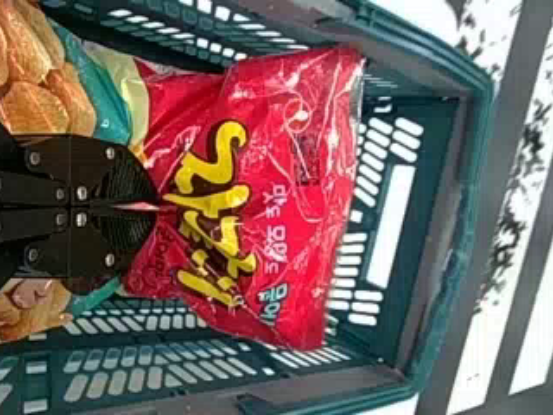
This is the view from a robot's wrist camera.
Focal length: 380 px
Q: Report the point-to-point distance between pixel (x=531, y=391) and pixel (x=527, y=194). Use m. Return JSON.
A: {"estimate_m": 1.63}
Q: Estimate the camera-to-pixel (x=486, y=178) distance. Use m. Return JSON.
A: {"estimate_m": 1.89}
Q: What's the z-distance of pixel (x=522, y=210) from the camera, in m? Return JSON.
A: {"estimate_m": 2.16}
